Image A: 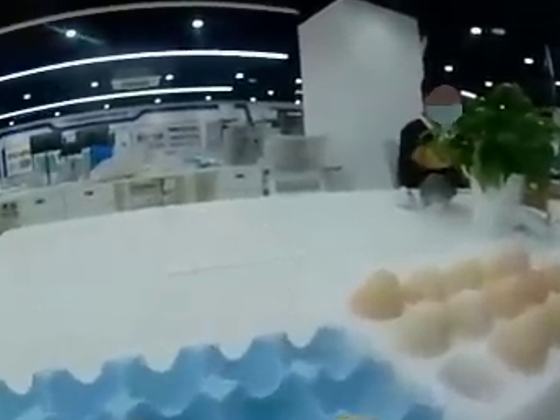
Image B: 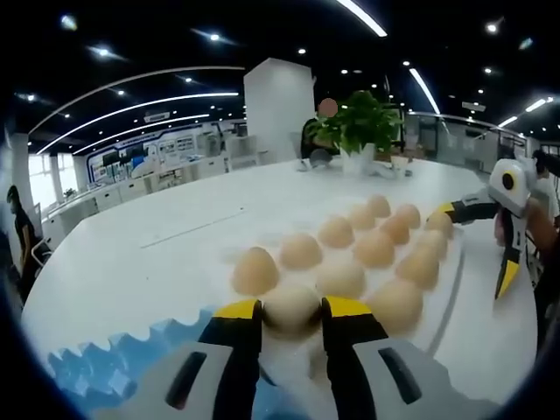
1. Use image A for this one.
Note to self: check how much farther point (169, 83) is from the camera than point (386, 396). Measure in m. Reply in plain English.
From the viewpoint, point (169, 83) is farther than point (386, 396) by approximately 4.96 metres.
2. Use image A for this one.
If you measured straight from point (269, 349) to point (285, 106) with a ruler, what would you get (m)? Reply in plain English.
distance from point (269, 349) to point (285, 106) is roughly 5.79 metres
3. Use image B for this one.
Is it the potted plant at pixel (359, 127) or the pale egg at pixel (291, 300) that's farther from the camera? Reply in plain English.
Between the pale egg at pixel (291, 300) and the potted plant at pixel (359, 127), the one that lies farther from the camera is the potted plant.
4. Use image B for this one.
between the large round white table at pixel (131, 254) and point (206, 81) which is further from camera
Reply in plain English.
Seen from the camera, of the large round white table at pixel (131, 254) and point (206, 81) the further one is point (206, 81).
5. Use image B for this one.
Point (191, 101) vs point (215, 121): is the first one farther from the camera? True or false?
false
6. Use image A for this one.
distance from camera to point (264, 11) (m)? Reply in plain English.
The camera is separated from point (264, 11) by 3.97 metres.
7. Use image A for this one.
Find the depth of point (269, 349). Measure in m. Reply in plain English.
The z-distance from the camera to point (269, 349) is 0.20 metres.
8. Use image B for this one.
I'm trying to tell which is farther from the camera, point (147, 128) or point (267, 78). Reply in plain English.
Seen from the camera, of point (147, 128) and point (267, 78) the further one is point (147, 128).
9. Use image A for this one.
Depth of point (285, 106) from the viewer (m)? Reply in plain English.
The distance from the camera to point (285, 106) is 5.68 metres.
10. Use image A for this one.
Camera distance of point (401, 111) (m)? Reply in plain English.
Judging by eye, point (401, 111) is 3.41 metres from the camera.
